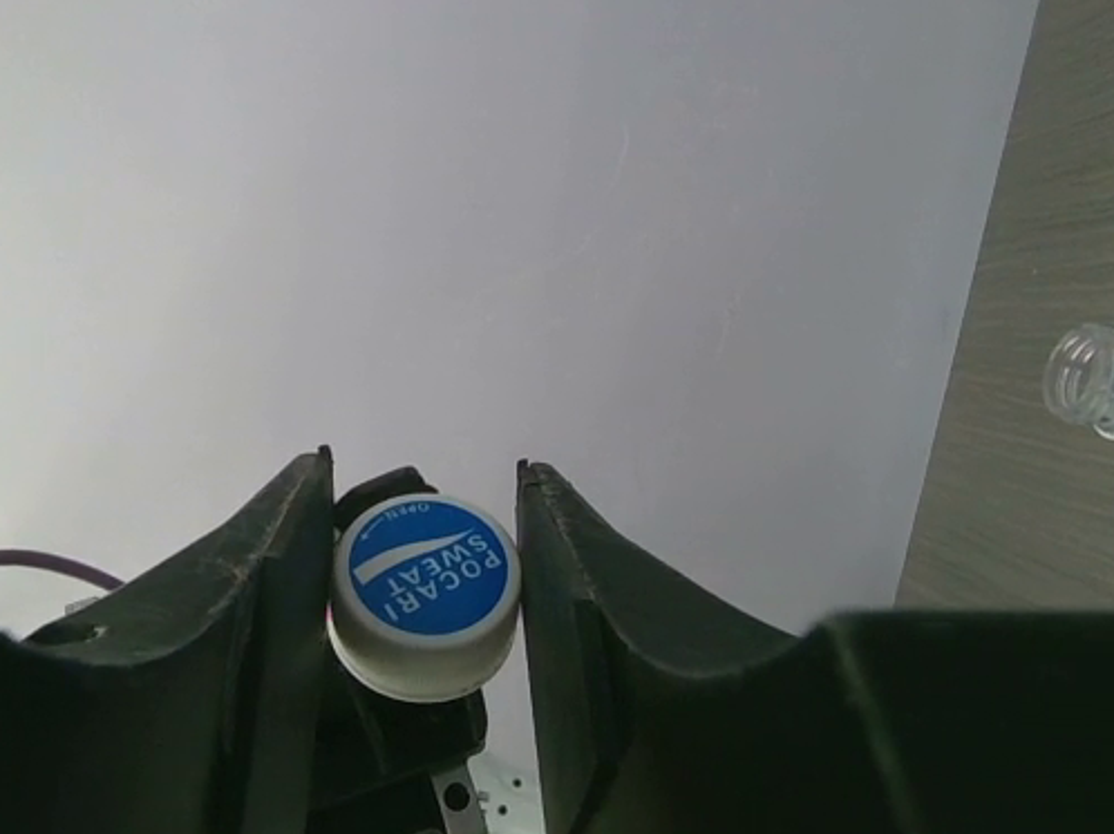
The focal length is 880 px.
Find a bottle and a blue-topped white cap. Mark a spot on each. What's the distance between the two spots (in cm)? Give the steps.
Bottle: pixel (1099, 383), depth ≈ 23.3 cm
Blue-topped white cap: pixel (428, 571), depth ≈ 13.6 cm
Difference in the image plane ≈ 18.1 cm
Depth difference = 23.3 - 13.6 = 9.7 cm
Distance = sqrt(difference in the image plane^2 + depth difference^2) = sqrt(18.1^2 + 9.7^2) = 20.5 cm
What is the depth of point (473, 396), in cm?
82.5
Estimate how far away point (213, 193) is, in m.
0.836
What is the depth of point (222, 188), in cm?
83.5
